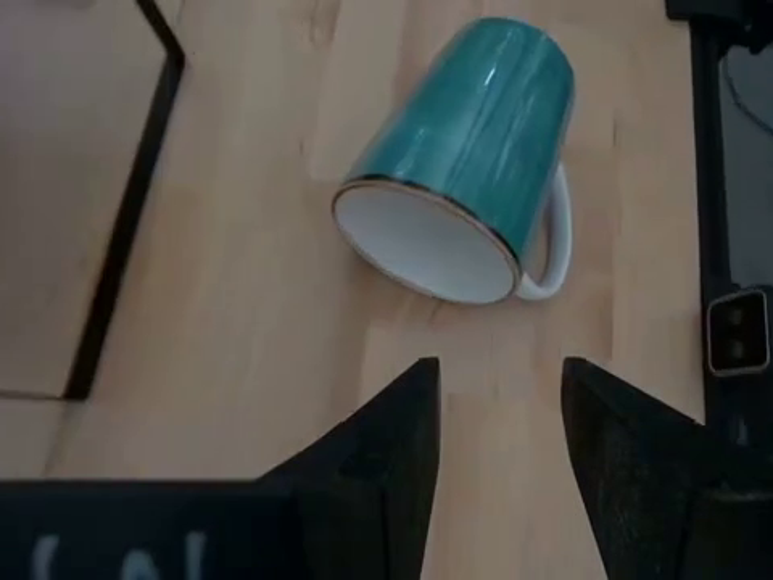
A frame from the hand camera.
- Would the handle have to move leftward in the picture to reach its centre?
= yes
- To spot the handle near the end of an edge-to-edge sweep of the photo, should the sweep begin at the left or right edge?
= left
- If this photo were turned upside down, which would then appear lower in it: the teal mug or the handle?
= the teal mug
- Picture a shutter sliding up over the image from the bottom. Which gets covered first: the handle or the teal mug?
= the handle
